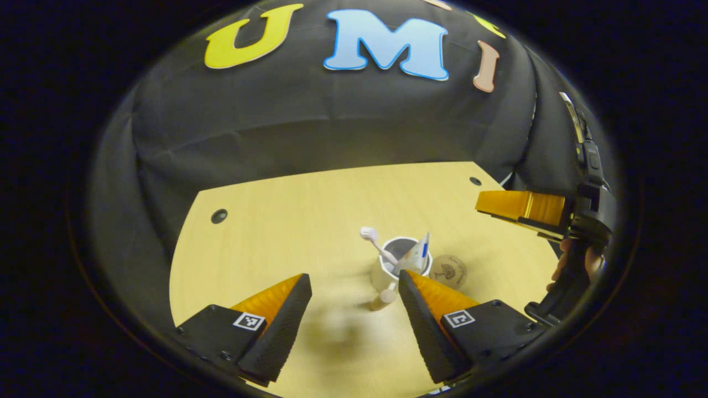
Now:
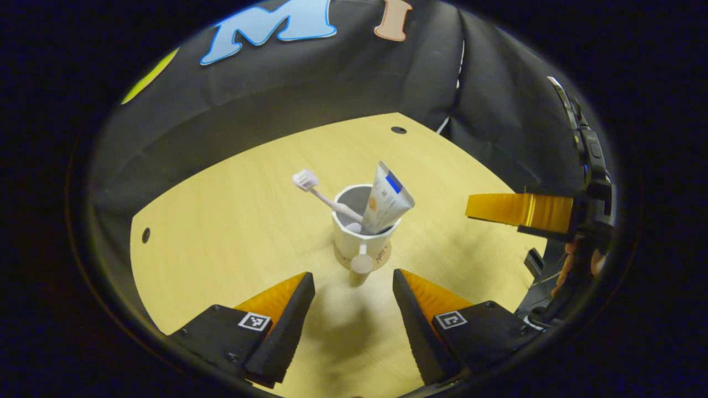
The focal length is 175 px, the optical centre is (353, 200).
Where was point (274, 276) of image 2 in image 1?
hidden
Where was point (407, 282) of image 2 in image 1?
on the gripper
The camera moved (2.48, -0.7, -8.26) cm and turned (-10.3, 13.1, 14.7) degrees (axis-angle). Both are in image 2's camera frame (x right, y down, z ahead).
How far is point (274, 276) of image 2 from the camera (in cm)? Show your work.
In image 1: hidden, so can't triangulate
Estimated depth ≈ 22.2 cm
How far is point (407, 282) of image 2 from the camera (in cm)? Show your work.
In image 1: it moves with the camera, so can't triangulate
Estimated depth ≈ 11.2 cm
